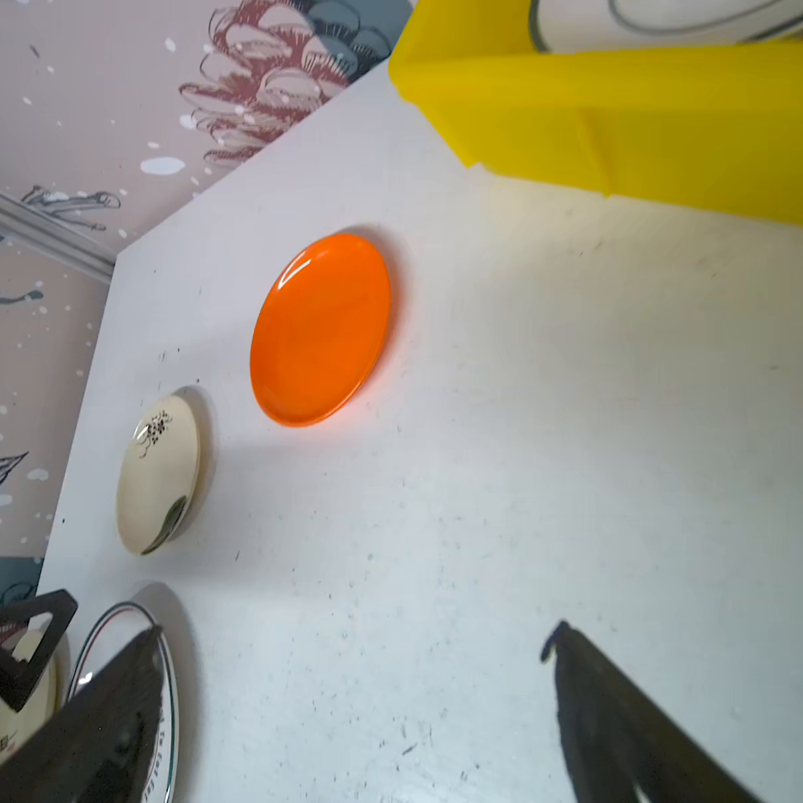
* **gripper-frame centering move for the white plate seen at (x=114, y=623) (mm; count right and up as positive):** -235, -286
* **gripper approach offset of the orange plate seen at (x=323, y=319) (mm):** 299
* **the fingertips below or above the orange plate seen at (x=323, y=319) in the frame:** below
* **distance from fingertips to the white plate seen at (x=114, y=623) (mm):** 436
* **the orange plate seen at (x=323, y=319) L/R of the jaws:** left
